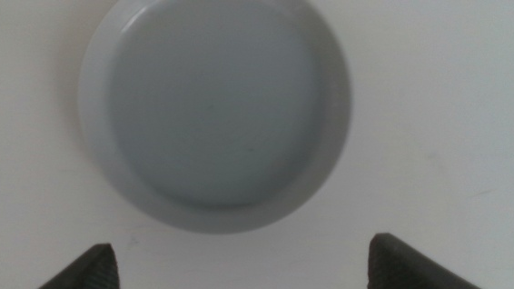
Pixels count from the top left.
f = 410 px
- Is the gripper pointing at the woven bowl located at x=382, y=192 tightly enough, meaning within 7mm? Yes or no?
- I can't spot any woven bowl.
